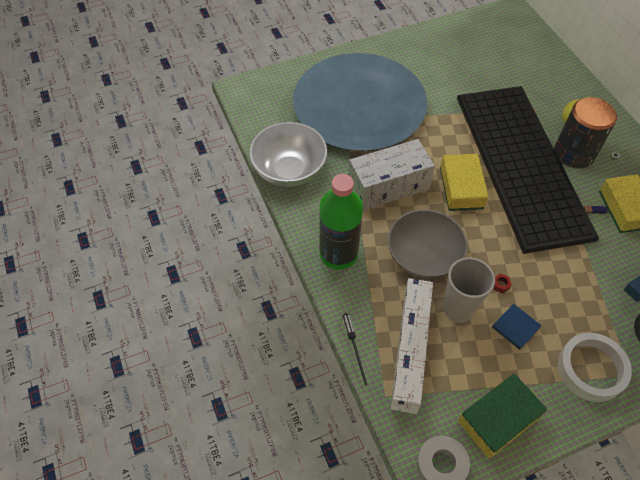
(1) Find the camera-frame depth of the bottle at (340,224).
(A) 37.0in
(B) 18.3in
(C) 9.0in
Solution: (A) 37.0in
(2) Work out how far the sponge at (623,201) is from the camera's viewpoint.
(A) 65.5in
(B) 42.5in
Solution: (B) 42.5in
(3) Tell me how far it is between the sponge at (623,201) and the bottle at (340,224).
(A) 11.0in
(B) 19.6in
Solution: (B) 19.6in
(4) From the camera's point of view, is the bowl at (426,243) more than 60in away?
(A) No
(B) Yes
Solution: (A) No
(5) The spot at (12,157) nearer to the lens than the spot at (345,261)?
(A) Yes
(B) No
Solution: (B) No
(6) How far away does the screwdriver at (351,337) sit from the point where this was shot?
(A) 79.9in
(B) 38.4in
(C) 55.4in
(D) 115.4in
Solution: (B) 38.4in
